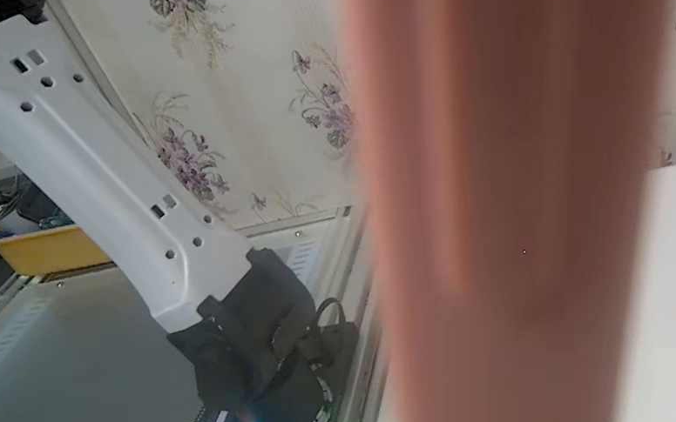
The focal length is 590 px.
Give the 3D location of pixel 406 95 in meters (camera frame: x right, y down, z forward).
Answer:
(0.005, -0.007, 0.038)

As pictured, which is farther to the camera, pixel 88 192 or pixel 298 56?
pixel 298 56

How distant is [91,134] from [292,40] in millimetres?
317

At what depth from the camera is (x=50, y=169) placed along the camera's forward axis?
0.420 meters

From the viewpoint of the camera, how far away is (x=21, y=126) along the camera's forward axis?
16.06 inches

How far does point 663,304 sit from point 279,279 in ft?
1.045

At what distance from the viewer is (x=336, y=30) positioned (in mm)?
672

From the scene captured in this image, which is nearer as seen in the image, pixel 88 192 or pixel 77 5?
pixel 88 192

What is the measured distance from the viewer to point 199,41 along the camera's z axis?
2.364 ft

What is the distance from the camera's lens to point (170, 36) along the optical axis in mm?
726

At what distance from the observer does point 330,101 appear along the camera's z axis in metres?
0.719

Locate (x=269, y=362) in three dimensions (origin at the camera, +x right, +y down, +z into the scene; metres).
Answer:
(-0.043, 0.104, 0.465)

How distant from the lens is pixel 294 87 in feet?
2.367

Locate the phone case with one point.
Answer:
(495, 132)

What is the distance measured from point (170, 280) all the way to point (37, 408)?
0.359 metres

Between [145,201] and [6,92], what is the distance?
0.301 feet

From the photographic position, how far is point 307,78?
71.2 centimetres
